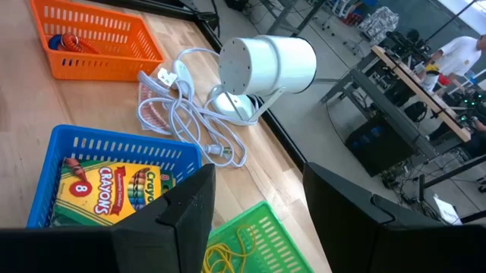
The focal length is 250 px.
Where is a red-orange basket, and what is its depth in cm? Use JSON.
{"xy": [115, 30], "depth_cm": 40.9}
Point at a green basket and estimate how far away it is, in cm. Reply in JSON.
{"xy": [276, 258], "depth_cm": 32.0}
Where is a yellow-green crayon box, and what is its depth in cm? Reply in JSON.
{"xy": [107, 189], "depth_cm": 24.7}
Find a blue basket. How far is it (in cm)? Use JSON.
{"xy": [77, 142], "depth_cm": 25.1}
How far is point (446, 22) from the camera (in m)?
3.131
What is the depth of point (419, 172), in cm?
308.6
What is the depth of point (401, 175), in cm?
265.1
